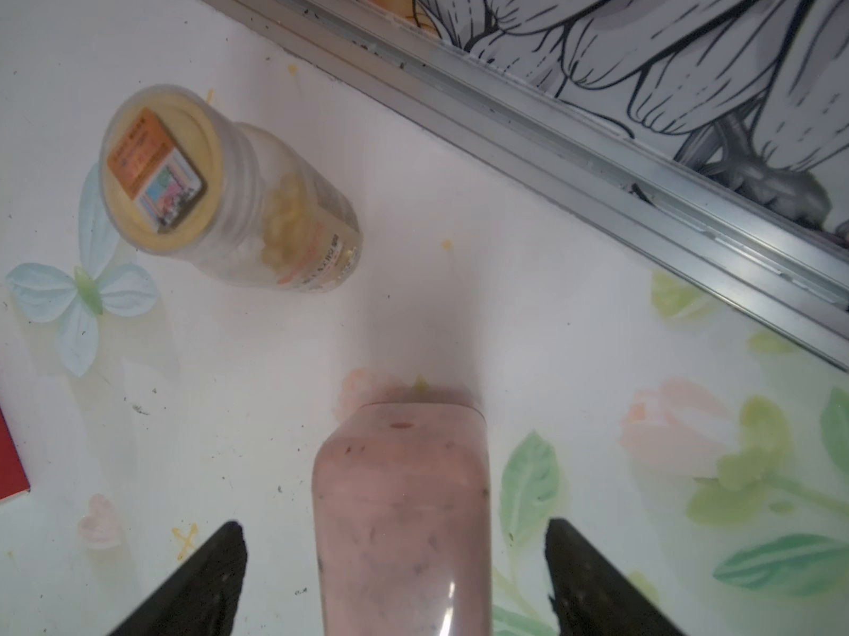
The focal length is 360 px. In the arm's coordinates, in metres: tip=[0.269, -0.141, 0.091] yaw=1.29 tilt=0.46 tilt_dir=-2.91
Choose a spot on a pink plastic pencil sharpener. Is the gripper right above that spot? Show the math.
Pink plastic pencil sharpener: at (401, 496)
Spot straight below the gripper: (399, 525)
Error right in the image ≈ 0.000 m
Error up in the image ≈ 0.007 m
Image right, in the arm's axes = (cos(yaw), sin(yaw)) = (cos(1.29), sin(1.29)) = (0.277, 0.961)
Image up, in the arm's axes = (-sin(yaw), cos(yaw)) = (-0.961, 0.277)
Move = error right × image right + error up × image up = 0.000 × (0.277, 0.961) + 0.007 × (-0.961, 0.277) = (-0.007, 0.002) m
Goal = tip + move = (0.269, -0.141) + (-0.007, 0.002) = (0.262, -0.139) m
Distance to move = √((-0.007)² + 0.002²) = 0.007 m
Lined up (within 0.02 m)? 0.007 < 0.02, so yes
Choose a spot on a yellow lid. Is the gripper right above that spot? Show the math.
Yellow lid: at (224, 192)
Spot straight below the gripper: (399, 525)
Error right in the image ≈ -0.044 m
Error up in the image ≈ 0.083 m
Image right, in the arm's axes = (cos(yaw), sin(yaw)) = (cos(1.29), sin(1.29)) = (0.277, 0.961)
Image up, in the arm's axes = (-sin(yaw), cos(yaw)) = (-0.961, 0.277)
Move = error right × image right + error up × image up = -0.044 × (0.277, 0.961) + 0.083 × (-0.961, 0.277) = (-0.092, -0.019) m
Goal = tip + move = (0.269, -0.141) + (-0.092, -0.019) = (0.177, -0.160) m
Distance to move = √((-0.092)² + (-0.019)²) = 0.094 m
Lined up (within 0.02 m)? 0.094 ≥ 0.02, so no
